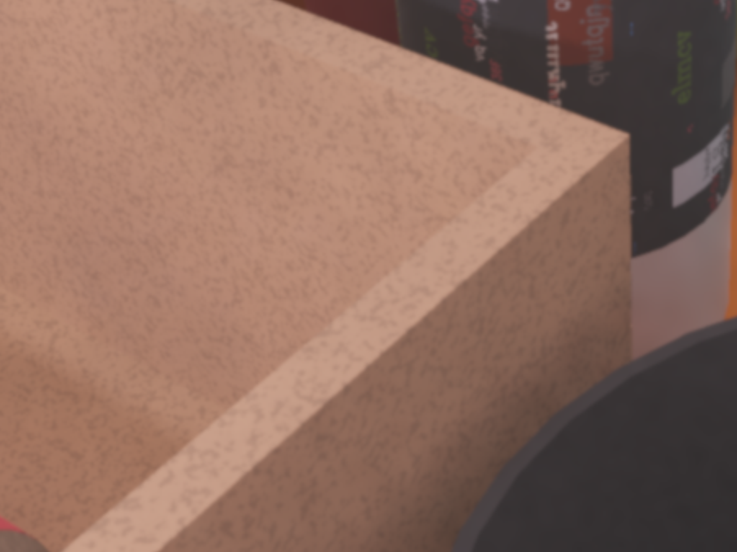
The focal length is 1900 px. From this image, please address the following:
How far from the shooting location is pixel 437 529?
32.4 cm

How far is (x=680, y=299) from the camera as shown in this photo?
440 mm

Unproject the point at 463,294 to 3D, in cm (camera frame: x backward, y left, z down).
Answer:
(-30.3, -1.5, 0.3)

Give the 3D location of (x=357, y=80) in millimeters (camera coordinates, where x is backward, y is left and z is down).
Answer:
(-350, 2, -36)

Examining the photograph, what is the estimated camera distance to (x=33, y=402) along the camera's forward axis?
1.522ft

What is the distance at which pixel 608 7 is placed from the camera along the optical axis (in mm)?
382

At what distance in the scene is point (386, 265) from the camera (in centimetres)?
37.7

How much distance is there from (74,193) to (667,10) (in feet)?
0.480

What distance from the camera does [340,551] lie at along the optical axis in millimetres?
302

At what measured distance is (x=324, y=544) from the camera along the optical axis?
0.297 metres

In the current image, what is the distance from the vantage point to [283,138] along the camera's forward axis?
1.233ft

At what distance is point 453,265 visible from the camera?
0.304 meters

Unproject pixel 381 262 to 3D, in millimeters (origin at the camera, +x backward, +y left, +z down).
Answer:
(-377, -3, -3)
